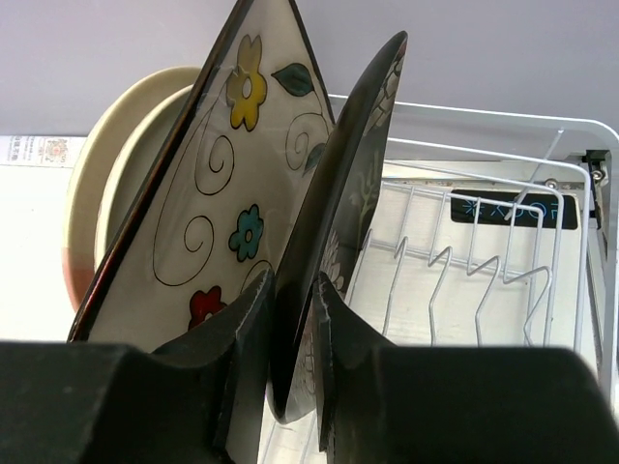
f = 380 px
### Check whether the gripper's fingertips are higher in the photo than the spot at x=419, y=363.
Yes.

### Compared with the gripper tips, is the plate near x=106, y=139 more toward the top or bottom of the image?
The plate near x=106, y=139 is closer to the top edge than the gripper tips.

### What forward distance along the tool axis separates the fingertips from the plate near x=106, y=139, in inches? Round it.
3 inches or so.

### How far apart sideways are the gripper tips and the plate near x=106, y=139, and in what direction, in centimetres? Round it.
Close to 9 centimetres to the left.

